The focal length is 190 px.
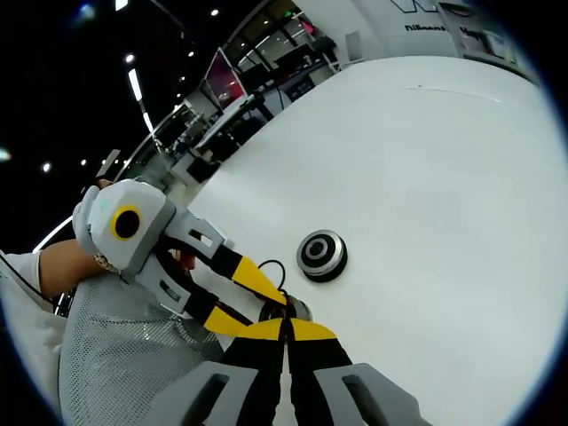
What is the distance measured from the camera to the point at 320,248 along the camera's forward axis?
0.155 meters

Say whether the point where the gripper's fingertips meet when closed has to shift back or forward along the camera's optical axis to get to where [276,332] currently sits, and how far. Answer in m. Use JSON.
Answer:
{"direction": "back", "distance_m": 0.043}

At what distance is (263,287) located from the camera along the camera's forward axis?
0.437 ft

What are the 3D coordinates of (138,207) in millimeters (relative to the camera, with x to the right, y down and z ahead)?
(-110, -14, 108)

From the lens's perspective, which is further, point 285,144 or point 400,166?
point 285,144

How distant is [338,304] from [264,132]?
554 millimetres

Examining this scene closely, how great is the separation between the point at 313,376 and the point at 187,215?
6.13 inches

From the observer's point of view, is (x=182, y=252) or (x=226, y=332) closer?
(x=226, y=332)

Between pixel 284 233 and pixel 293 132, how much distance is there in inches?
11.71

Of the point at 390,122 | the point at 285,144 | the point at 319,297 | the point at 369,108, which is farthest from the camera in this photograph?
the point at 285,144

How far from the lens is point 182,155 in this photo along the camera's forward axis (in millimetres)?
3154

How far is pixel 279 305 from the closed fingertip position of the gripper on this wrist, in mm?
14

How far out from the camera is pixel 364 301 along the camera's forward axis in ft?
0.410

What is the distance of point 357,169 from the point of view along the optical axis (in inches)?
8.40

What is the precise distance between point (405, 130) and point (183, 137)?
149.61 inches

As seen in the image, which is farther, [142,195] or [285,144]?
[285,144]

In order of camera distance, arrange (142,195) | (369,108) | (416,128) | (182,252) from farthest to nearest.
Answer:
(369,108), (416,128), (182,252), (142,195)

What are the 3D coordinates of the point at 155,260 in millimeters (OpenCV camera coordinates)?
(-115, 30, 135)

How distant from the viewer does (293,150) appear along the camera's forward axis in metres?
0.340

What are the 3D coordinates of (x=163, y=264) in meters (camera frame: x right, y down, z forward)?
(-0.109, 0.034, 0.140)

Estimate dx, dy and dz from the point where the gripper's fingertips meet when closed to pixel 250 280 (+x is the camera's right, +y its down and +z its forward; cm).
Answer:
(-3.0, -2.2, 0.8)

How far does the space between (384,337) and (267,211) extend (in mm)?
211

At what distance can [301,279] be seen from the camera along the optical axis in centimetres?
16.8

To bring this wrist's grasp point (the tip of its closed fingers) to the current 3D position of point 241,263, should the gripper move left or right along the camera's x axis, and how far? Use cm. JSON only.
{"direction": "left", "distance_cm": 3.7}

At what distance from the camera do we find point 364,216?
0.170 m

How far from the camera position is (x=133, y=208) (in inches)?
4.10

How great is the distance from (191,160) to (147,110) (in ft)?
7.085
